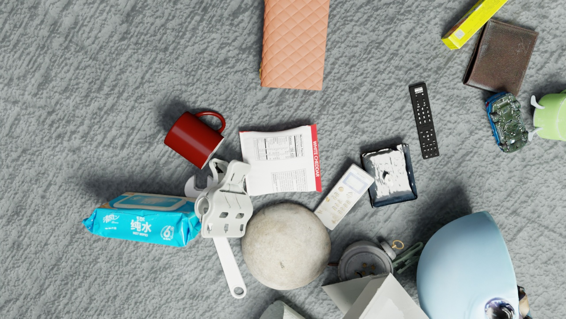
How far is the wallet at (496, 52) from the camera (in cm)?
72.1
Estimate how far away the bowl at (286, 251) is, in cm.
77.3
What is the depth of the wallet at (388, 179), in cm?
76.8
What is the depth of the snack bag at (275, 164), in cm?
76.2
